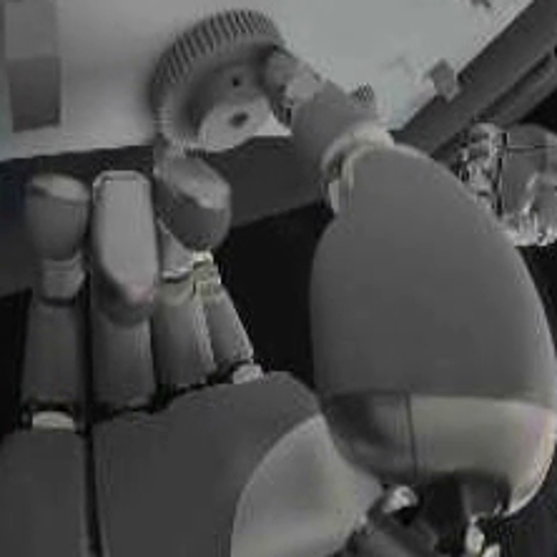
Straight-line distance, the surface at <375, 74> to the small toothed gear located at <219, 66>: 13.9 centimetres.
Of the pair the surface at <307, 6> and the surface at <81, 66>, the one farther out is the surface at <307, 6>.
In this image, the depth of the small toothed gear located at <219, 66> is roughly 11.0 centimetres.
